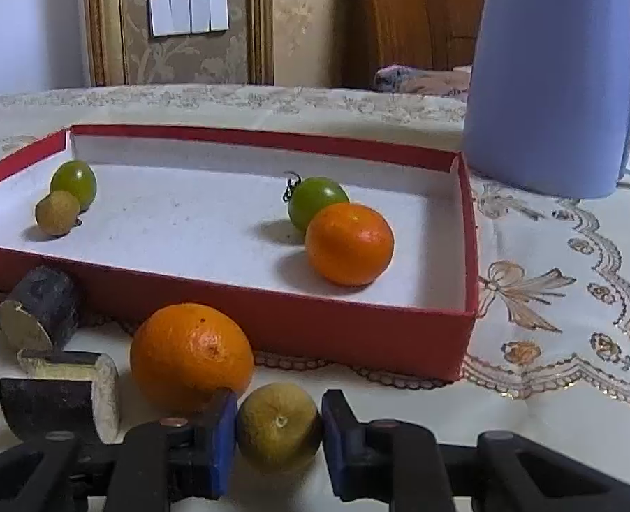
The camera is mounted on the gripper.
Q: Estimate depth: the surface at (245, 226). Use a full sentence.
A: The surface at (245, 226) sits 12.1in from the camera.
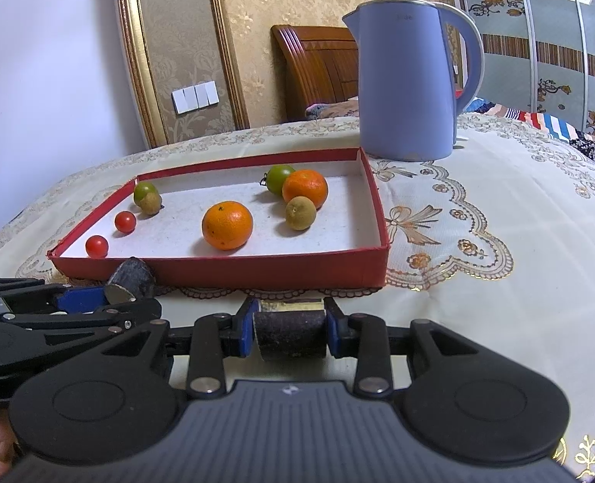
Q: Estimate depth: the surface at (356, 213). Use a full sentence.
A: The surface at (356, 213) sits 10.2in from the camera.
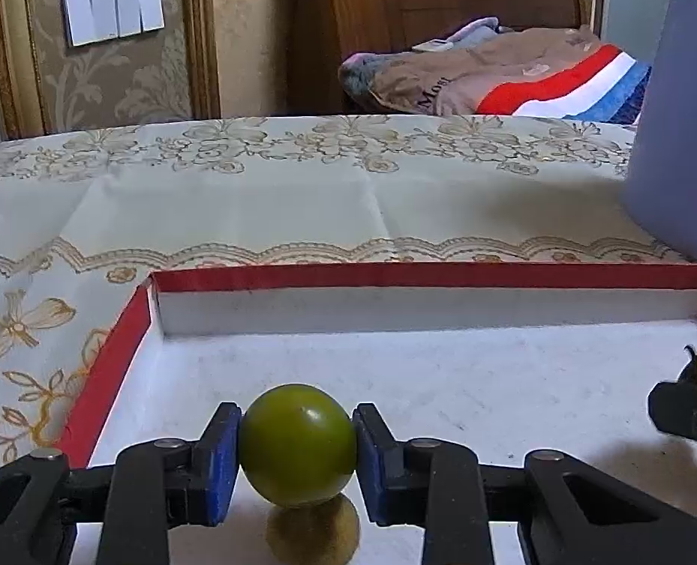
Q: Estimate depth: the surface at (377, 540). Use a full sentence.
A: The surface at (377, 540) sits 6.7in from the camera.
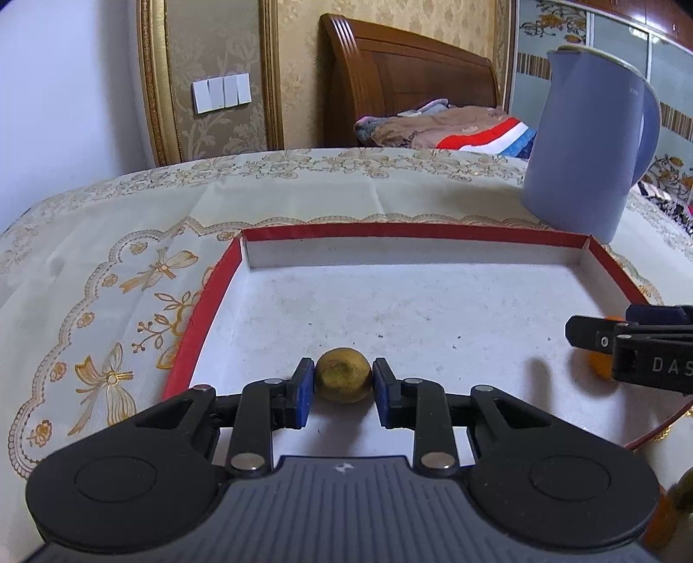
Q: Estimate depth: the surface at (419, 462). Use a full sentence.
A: The surface at (419, 462) sits 2.4in from the camera.
